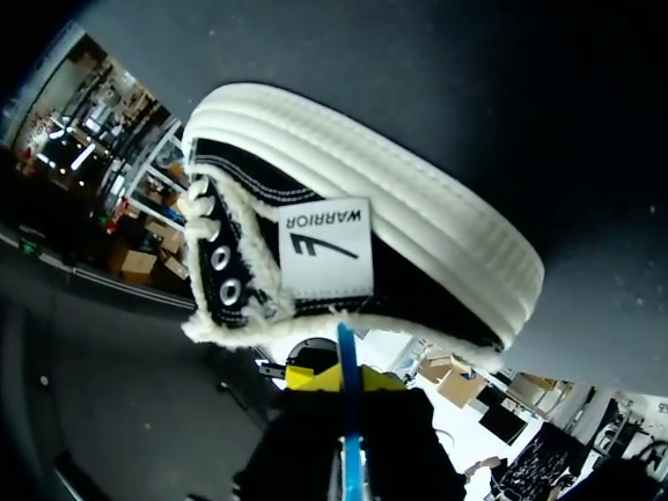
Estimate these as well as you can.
camera to the shoe at (425, 243) distance pls
(Unit: meters)
The camera is 0.08 meters from the shoe at (425, 243).
Quick one: depth of the spot at pixel (479, 86) in meters?
0.04 meters from the camera.
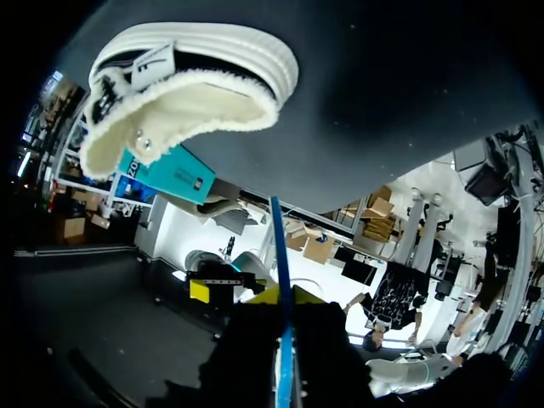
camera to the spot at pixel (348, 177) distance pls
(Unit: meters)
The camera is 0.26 meters from the spot at pixel (348, 177).
Quick one: depth of the spot at pixel (145, 137) in meters?
0.12 meters from the camera.
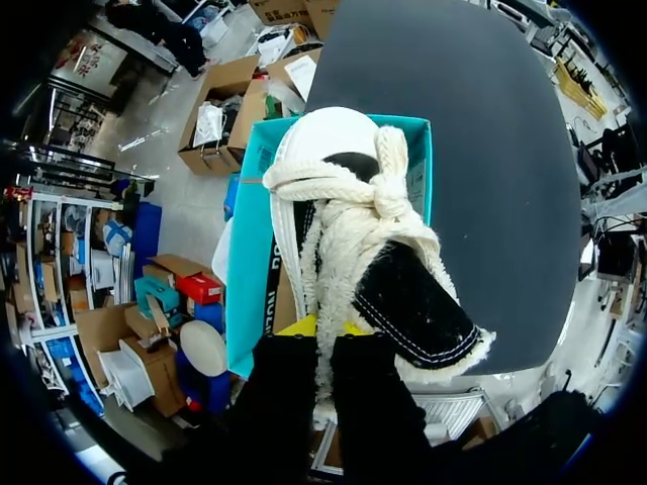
camera to the shoebox at (249, 243) distance pls
(Unit: meters)
The camera is 0.27 meters from the shoebox at (249, 243).
Quick one: depth of the spot at pixel (447, 188) in meters?
0.31 meters from the camera.
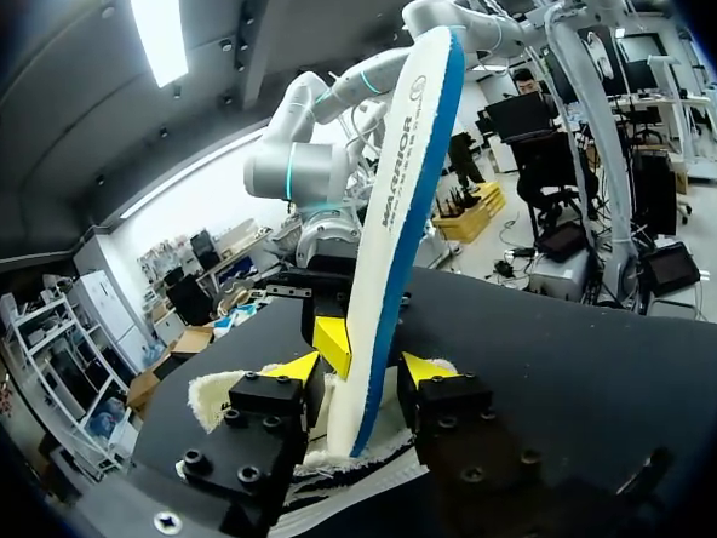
camera to the insole at (384, 257) distance pls
(Unit: meters)
The camera is 0.10 meters from the insole at (384, 257).
Quick one: depth of the shoe at (212, 394) in meters?
0.13 meters from the camera.
